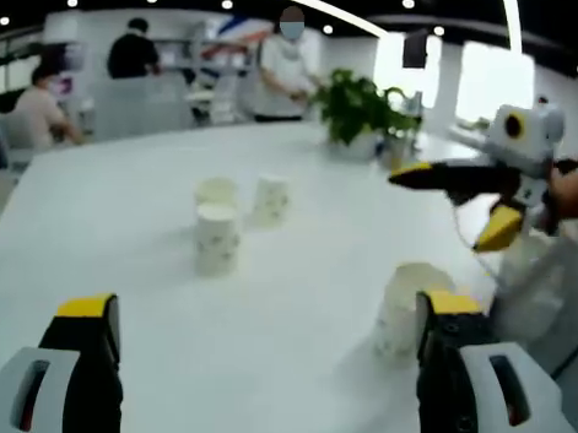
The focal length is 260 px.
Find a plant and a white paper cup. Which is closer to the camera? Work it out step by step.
Plant: pixel (355, 107), depth ≈ 75.0 cm
White paper cup: pixel (216, 233), depth ≈ 31.1 cm
Comparison: 31.1 < 75.0
Closer to the camera: white paper cup
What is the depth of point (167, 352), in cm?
21.4
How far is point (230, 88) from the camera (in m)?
2.69
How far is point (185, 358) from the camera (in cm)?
21.1
